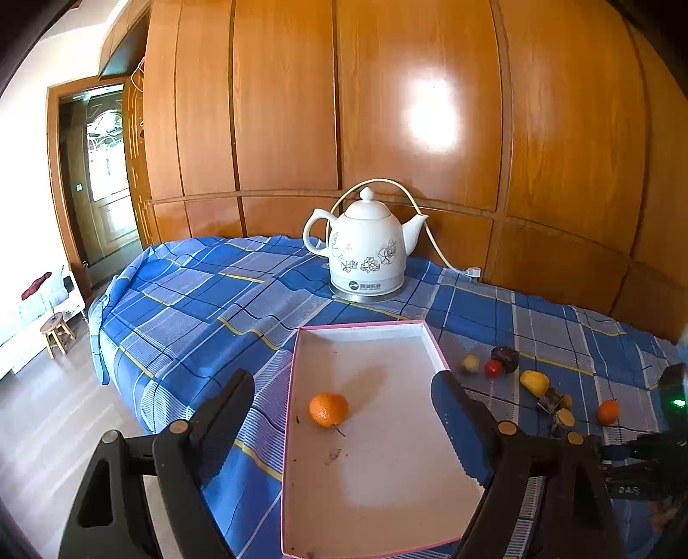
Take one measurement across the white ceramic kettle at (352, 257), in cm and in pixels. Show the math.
Physical span ≈ 19.3 cm
Edges: (335, 293), (380, 201)
Span in pixels = √((380 − 335)² + (293 − 201)²) = 102 px
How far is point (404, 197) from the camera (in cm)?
56.7
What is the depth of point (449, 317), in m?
0.434
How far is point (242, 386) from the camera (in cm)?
9.8
